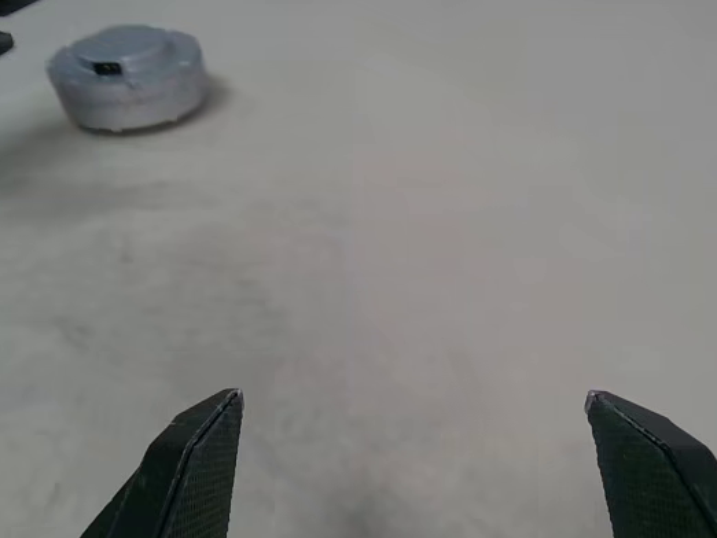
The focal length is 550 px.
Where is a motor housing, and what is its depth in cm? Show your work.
Location: (131, 76)
Edges: (56, 93), (203, 62)
Size in the image = √((203 − 56)² + (93 − 62)²) = 150 px
True size ≈ 8.4 cm
Depth = focal length × true size ÷ size in the image = 550 × 8.4 ÷ 150 = 30.8 cm
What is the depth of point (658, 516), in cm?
7.8
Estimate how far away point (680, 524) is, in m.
0.072
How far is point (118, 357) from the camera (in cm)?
20.2
